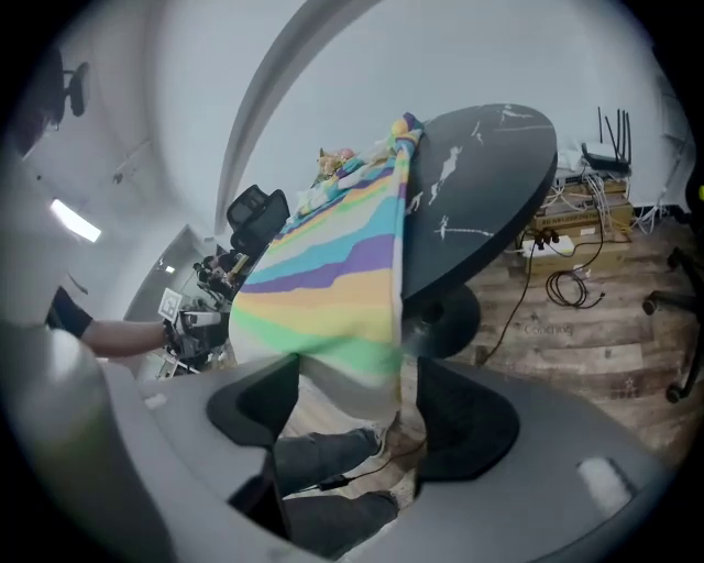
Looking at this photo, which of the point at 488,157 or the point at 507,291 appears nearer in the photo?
the point at 488,157

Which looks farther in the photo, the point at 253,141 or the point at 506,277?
the point at 253,141

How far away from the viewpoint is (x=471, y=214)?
7.6 centimetres

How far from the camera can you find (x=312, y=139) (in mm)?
873

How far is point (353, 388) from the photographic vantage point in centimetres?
7.6

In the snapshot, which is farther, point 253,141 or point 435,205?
point 253,141

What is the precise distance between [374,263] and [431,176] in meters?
0.103

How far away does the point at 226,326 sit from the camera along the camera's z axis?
0.312m

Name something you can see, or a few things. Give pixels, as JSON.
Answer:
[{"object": "hem", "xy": [331, 275]}]

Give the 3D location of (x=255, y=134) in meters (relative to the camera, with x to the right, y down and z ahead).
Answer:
(-0.781, -1.105, 0.934)

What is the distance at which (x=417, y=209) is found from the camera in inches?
4.30

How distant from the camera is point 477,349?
0.557 m

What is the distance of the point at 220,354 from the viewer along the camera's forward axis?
2609mm

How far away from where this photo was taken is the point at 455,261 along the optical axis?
67mm

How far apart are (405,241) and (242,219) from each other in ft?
3.815

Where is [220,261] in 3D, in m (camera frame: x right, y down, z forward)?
(-1.986, -0.229, 2.030)

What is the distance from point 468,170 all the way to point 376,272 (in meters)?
0.108

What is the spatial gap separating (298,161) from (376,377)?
4.608 feet
